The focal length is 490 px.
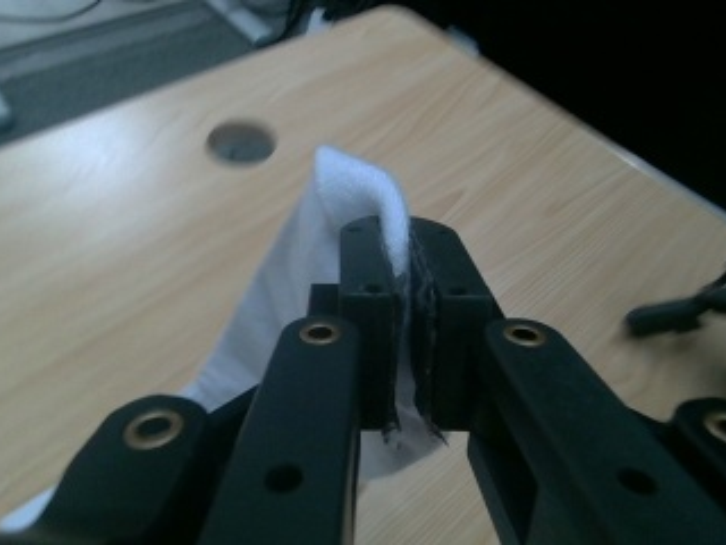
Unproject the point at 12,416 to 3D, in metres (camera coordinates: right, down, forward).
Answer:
(-0.163, 0.067, 0.226)

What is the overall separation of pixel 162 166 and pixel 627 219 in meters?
0.330

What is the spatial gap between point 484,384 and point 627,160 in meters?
0.391

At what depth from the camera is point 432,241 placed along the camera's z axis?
0.102 meters

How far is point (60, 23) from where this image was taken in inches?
55.42

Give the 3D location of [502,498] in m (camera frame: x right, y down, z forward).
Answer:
(0.020, 0.033, 0.072)

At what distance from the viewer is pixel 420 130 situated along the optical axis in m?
0.384

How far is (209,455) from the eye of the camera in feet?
0.206

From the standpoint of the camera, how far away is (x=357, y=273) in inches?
3.49

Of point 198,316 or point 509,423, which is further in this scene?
point 198,316

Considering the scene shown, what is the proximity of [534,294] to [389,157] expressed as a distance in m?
0.141

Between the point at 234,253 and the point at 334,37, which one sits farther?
the point at 334,37

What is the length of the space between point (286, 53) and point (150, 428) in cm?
41.4

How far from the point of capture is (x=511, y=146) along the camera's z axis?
1.275 ft

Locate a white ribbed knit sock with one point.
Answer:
(334, 225)

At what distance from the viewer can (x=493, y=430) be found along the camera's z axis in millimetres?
79

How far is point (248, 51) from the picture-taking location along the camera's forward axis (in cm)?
145.5

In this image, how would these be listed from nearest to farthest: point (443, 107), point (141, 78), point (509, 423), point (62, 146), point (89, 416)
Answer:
point (509, 423), point (89, 416), point (62, 146), point (443, 107), point (141, 78)
